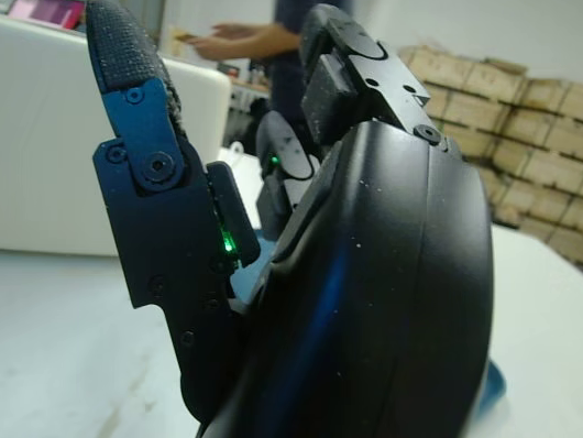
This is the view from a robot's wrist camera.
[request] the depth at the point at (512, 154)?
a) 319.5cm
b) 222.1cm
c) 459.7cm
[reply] a
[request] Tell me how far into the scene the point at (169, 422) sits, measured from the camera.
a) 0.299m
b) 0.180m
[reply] b
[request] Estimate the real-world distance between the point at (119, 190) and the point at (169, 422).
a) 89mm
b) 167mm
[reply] b
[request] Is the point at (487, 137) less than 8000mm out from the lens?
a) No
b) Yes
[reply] b
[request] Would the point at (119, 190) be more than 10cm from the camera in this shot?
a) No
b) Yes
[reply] a
